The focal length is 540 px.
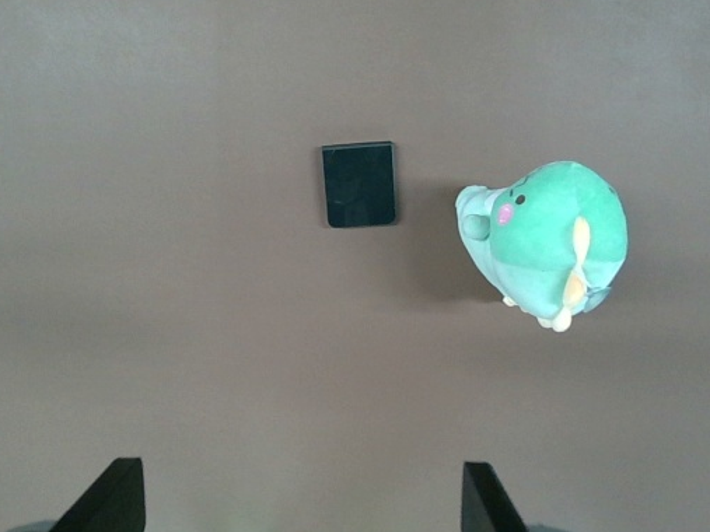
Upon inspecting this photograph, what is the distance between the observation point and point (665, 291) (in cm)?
59.8

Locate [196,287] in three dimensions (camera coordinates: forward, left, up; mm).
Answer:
(600, 176, -24)

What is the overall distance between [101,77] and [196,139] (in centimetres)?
11.1

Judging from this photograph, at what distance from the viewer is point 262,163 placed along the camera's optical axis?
565mm

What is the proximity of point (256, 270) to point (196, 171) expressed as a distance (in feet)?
0.403

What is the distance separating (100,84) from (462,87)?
366 mm

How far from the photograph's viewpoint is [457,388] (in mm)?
630

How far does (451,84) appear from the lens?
54.4cm

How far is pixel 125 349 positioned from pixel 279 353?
0.590 ft

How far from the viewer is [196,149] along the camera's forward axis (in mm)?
561

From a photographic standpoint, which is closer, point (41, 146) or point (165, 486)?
point (41, 146)

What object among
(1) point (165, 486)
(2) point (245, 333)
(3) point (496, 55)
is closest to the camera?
(3) point (496, 55)

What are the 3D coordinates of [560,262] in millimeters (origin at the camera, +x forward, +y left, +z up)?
(402, -152, 3)

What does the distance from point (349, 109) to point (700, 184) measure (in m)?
0.373

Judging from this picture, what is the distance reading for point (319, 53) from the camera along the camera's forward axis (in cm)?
53.7

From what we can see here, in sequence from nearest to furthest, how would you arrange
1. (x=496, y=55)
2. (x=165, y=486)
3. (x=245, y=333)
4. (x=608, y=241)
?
(x=608, y=241) < (x=496, y=55) < (x=245, y=333) < (x=165, y=486)

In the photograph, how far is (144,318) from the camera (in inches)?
23.99

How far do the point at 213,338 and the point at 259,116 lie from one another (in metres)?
0.251

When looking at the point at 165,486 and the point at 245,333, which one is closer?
the point at 245,333

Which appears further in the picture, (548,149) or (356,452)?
(356,452)

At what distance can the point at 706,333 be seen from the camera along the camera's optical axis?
0.610m

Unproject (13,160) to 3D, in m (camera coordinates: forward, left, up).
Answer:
(0.564, 0.362, 0.112)

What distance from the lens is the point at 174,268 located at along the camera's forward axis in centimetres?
59.4
